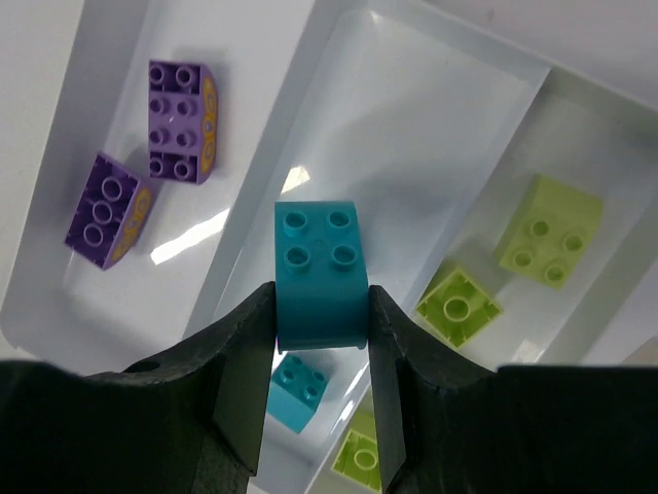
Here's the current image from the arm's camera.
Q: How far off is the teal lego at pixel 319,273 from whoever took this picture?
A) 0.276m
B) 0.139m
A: B)
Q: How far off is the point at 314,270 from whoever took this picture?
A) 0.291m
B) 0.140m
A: B)
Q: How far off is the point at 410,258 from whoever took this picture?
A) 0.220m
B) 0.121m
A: A)
